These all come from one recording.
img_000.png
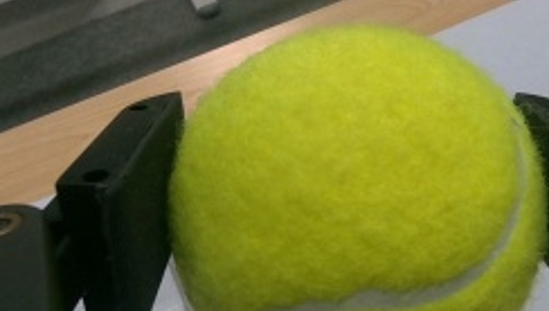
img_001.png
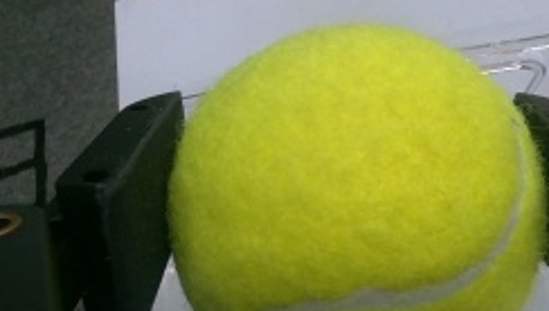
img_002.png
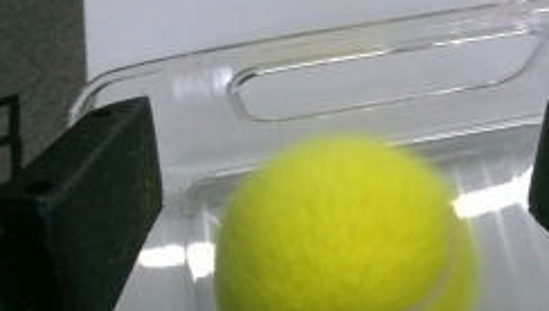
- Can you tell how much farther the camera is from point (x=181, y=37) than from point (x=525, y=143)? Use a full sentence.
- From the viewpoint, point (x=181, y=37) is farther than point (x=525, y=143) by approximately 3.9 centimeters.
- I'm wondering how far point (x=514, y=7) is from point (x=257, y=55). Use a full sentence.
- The Euclidean distance from point (x=257, y=55) to point (x=514, y=7) measures 6.3 centimeters.
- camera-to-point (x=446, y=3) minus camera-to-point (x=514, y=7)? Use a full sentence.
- From the camera, point (x=446, y=3) is more distant than point (x=514, y=7) by 8.7 centimeters.
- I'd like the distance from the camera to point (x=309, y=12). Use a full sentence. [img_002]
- Point (x=309, y=12) lies at roughly 20.9 centimeters from the camera.
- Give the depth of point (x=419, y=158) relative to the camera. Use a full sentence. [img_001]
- The z-distance from the camera to point (x=419, y=158) is 7.4 centimeters.
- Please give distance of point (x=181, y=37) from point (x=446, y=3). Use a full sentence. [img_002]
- Point (x=181, y=37) and point (x=446, y=3) are 11.3 centimeters apart.
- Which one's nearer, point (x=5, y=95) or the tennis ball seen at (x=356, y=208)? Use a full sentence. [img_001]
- Point (x=5, y=95) and the tennis ball seen at (x=356, y=208) differ in depth, and the closer of them is the tennis ball seen at (x=356, y=208).
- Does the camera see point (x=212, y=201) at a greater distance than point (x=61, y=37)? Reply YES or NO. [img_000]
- NO
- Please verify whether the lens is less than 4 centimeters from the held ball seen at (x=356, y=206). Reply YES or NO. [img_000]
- NO
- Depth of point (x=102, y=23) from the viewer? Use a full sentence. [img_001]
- The image puts point (x=102, y=23) at a depth of 112.6 centimeters.
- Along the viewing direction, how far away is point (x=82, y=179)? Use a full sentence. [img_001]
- The camera is separated from point (x=82, y=179) by 7.9 centimeters.
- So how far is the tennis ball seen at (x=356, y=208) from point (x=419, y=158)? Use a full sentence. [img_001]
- In the real scene, the tennis ball seen at (x=356, y=208) and point (x=419, y=158) are separated by 1.3 centimeters, point to point.
